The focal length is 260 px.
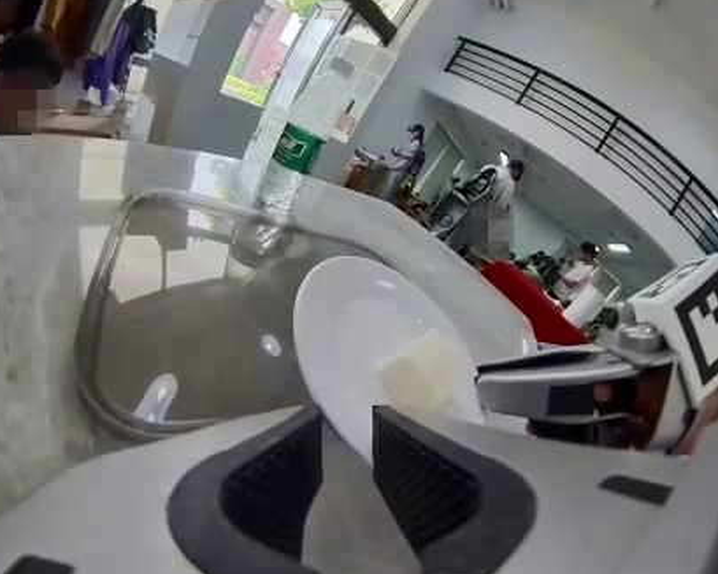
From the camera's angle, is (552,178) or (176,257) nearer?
(176,257)

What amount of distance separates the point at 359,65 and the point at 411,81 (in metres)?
1.935

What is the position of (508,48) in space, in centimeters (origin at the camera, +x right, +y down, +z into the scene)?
(274.3, -420.4, 332.3)

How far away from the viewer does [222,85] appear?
1.182 metres

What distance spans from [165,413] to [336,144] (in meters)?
2.949

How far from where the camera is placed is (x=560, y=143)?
3.202 metres

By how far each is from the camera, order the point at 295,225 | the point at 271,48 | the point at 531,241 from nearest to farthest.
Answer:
the point at 295,225
the point at 271,48
the point at 531,241

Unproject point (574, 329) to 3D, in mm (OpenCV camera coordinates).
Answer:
(1232, 254, 1279)

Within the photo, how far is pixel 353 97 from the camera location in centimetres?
259.6

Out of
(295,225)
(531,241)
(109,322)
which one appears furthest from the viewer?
(531,241)

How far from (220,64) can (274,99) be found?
2.684m

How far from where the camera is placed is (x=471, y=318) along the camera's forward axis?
47.2 centimetres

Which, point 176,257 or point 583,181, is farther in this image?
point 583,181

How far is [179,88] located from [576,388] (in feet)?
6.011

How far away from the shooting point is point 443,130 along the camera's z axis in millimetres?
5073

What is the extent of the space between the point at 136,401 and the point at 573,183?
210.85 inches

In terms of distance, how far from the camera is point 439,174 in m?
5.427

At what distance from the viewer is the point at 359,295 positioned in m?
0.150

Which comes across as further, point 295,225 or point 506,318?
point 506,318

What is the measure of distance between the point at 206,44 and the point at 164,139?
23.53 inches

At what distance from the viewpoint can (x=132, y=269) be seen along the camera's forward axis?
0.156 meters

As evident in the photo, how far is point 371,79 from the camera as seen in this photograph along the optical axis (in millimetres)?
2425

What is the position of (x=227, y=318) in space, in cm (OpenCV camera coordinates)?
(-9.7, 2.4, 18.2)
